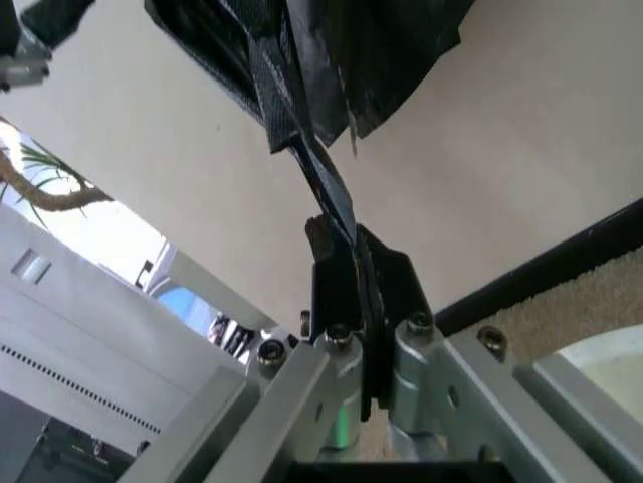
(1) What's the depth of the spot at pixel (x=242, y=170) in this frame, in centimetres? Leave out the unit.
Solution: 51.8
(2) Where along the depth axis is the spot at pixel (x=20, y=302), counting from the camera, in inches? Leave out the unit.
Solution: 41.1
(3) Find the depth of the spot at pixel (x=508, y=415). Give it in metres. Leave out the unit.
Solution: 0.063
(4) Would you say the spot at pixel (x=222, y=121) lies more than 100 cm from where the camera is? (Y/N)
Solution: N
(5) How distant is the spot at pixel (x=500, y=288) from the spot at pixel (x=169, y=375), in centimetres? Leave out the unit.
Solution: 115.5
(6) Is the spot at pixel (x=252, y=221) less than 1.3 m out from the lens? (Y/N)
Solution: Y
